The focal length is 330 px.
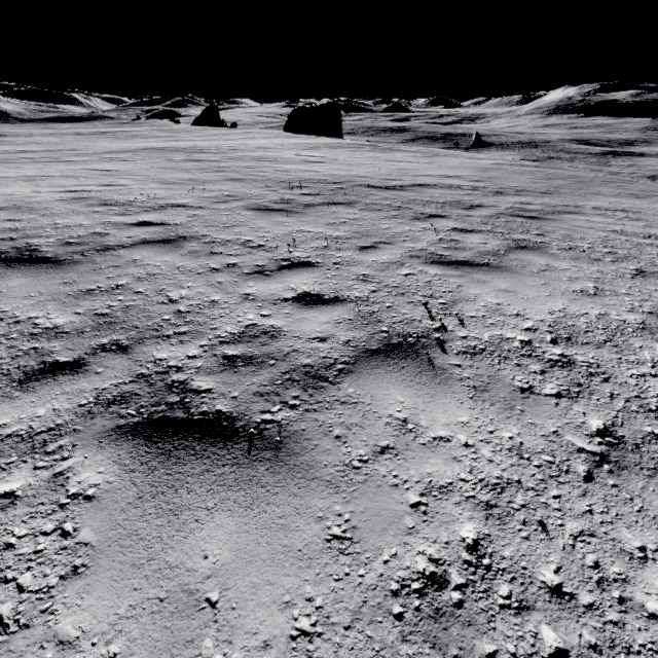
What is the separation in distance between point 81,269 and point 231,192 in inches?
200

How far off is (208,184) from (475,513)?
9888mm

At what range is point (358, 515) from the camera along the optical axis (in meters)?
1.65

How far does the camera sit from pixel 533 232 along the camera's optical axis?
6.34 meters

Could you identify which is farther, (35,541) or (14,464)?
(14,464)

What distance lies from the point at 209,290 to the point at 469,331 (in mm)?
2802

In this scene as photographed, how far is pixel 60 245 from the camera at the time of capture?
4.85m

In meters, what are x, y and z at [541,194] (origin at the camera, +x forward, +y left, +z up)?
(10.26, -6.62, 4.18)

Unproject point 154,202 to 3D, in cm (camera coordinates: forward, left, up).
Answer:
(727, 385, 281)

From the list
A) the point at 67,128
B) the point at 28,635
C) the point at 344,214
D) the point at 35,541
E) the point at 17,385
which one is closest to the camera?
the point at 28,635

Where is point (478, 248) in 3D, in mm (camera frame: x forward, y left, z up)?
(5410, -2460, 1327)

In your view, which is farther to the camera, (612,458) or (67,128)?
(67,128)

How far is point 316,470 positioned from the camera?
1863 mm

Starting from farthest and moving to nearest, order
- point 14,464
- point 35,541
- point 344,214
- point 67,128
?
point 67,128
point 344,214
point 14,464
point 35,541

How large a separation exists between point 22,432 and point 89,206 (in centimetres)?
650

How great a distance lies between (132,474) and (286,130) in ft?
256

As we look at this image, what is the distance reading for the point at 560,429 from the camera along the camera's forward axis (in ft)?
7.10

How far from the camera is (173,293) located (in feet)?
12.0

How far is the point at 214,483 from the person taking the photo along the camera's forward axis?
178cm

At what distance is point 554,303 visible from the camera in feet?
12.3

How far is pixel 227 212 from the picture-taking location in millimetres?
6691

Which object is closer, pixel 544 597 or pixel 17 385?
pixel 544 597

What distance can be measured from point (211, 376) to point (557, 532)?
90.6 inches
